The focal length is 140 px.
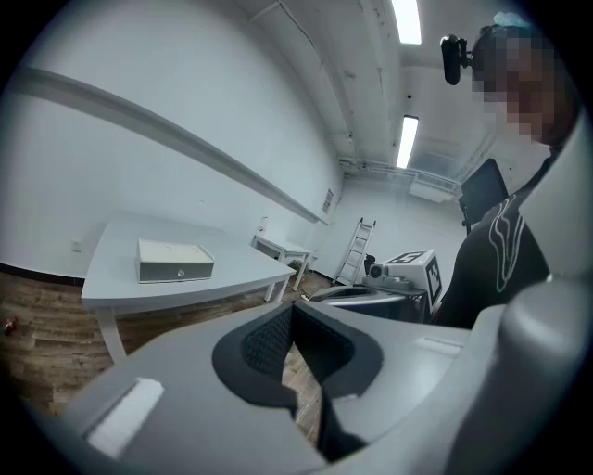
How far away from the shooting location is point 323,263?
11.646 ft

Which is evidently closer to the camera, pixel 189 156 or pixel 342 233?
pixel 189 156

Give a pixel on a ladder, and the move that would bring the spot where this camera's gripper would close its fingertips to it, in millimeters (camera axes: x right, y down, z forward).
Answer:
(354,250), offset (1408, 308, 3111)

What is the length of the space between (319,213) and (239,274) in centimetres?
259.1

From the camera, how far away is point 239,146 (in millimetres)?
1173

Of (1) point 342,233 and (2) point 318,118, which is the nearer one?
(2) point 318,118

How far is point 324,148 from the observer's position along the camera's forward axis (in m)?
2.386

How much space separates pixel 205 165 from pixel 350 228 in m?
3.238

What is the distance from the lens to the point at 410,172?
7.644 ft

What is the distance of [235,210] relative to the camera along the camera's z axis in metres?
1.527

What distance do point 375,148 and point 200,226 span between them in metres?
3.248

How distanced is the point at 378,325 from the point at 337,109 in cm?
269.1

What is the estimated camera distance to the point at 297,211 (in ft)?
8.286

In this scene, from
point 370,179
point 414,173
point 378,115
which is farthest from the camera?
point 370,179

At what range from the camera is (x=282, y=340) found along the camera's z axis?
0.087 metres

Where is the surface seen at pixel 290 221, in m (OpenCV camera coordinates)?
(-0.093, -0.260, 2.433)

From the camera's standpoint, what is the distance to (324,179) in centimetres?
273.1

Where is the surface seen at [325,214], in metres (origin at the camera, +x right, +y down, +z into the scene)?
(0.715, -0.510, 3.280)
